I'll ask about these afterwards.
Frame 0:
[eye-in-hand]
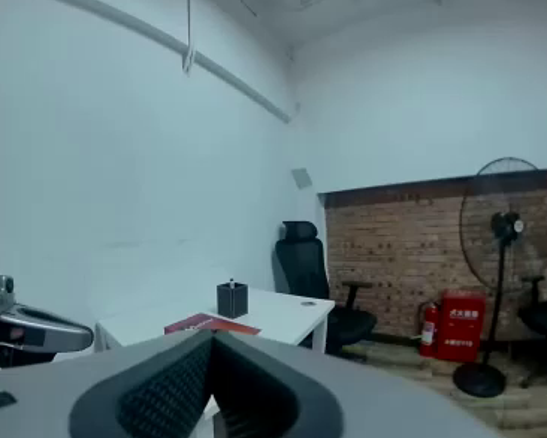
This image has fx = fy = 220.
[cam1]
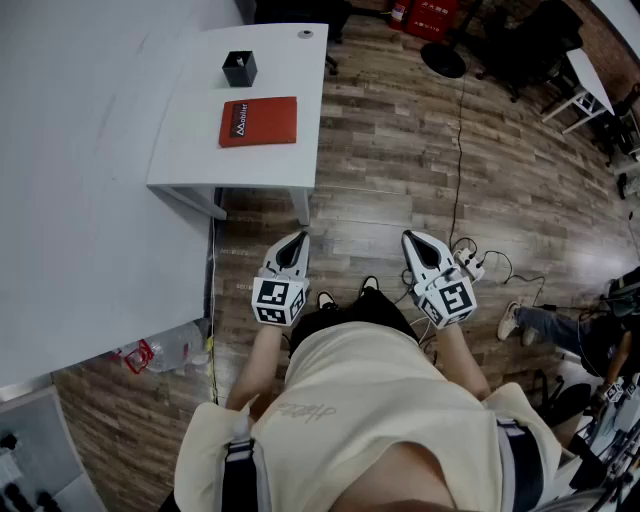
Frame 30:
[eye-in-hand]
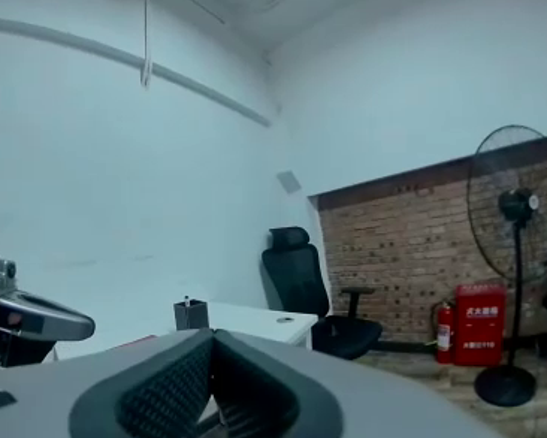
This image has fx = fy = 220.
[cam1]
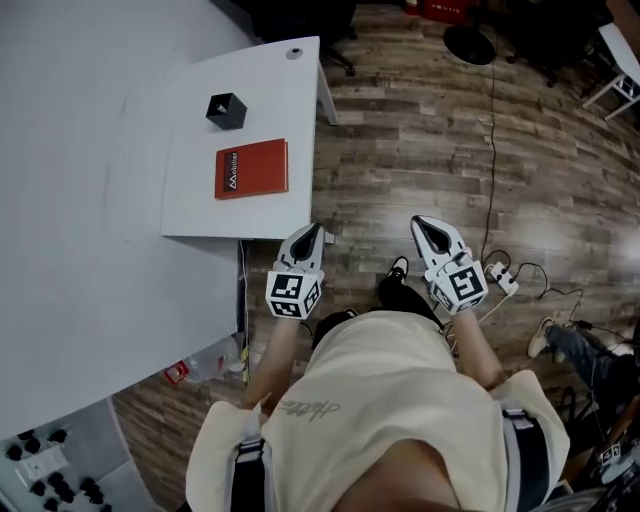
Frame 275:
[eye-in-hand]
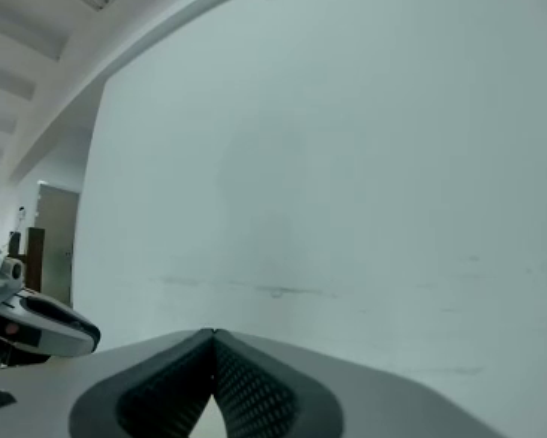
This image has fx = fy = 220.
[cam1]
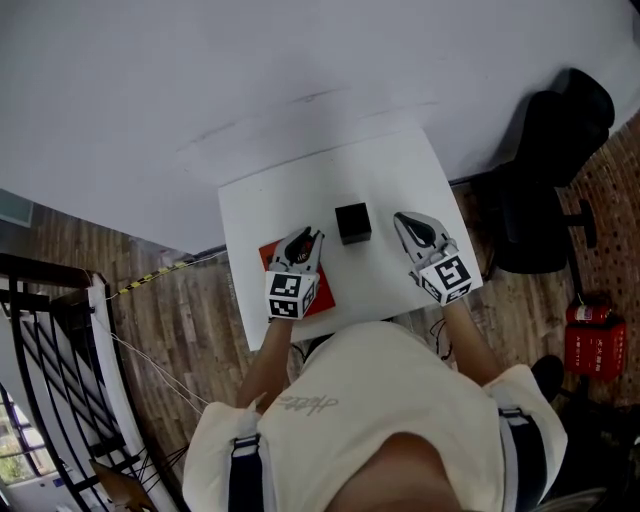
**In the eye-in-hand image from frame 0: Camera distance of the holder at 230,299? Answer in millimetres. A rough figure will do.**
796 mm

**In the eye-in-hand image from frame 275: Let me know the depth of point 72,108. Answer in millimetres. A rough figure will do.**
1088 mm

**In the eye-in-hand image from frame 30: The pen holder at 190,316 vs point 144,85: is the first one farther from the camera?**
No

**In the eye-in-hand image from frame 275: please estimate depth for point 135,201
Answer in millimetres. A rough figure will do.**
671 mm

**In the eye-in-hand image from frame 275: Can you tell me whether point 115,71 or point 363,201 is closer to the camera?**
Point 363,201

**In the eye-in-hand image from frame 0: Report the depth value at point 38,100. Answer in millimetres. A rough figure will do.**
459 mm

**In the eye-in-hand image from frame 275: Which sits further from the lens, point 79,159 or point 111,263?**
Point 79,159

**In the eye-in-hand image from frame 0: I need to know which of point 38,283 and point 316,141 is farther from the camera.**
Point 316,141

